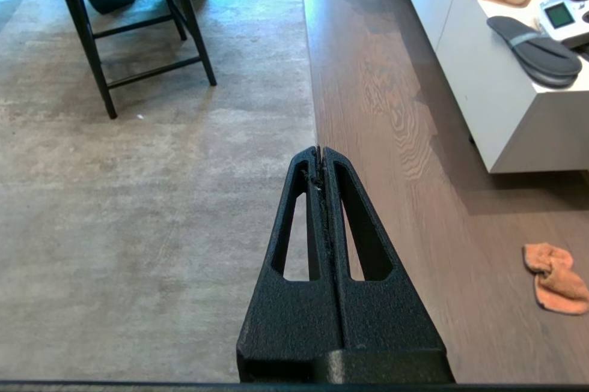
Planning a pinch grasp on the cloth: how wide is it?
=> 10.6 cm.
